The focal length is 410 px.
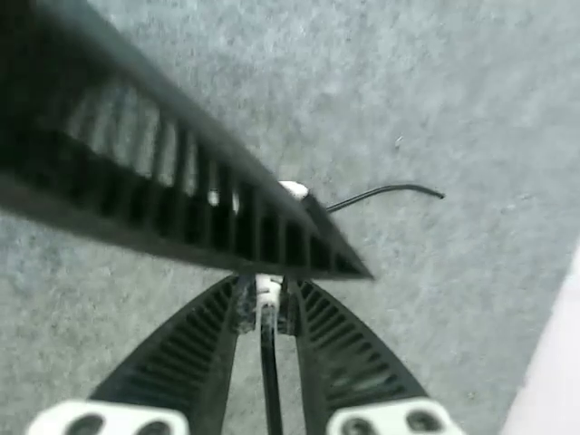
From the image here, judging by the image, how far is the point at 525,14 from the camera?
0.966ft

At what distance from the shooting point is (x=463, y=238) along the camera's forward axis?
33.7cm

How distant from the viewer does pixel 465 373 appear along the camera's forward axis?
15.16 inches

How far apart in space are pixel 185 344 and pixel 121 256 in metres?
0.172

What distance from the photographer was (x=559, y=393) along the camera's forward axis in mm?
392

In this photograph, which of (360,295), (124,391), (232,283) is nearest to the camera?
(124,391)

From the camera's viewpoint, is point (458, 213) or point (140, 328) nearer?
point (140, 328)

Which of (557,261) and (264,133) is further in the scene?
(557,261)

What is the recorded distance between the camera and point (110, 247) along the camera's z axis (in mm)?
242

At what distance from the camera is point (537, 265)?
37.7 centimetres

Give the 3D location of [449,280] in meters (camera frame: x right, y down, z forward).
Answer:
(0.126, 0.053, 0.345)

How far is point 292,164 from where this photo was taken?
0.267 m

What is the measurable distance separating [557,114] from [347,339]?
1.071 feet

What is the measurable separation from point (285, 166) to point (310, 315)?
168 mm

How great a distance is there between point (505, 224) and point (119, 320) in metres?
0.307

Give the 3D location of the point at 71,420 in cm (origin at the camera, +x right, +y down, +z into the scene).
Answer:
(-3.9, 3.4, 6.9)

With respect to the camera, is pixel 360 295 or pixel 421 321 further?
pixel 421 321

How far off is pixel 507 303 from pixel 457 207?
0.121m

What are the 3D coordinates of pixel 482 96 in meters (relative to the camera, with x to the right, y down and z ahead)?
(0.135, -0.089, 0.303)

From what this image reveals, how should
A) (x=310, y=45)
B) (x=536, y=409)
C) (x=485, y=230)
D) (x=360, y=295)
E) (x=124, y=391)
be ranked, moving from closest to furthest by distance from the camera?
1. (x=124, y=391)
2. (x=310, y=45)
3. (x=360, y=295)
4. (x=485, y=230)
5. (x=536, y=409)

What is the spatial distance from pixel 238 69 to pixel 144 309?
0.160 metres

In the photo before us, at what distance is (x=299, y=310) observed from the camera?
0.113 meters

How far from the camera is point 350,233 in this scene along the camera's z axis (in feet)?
0.977
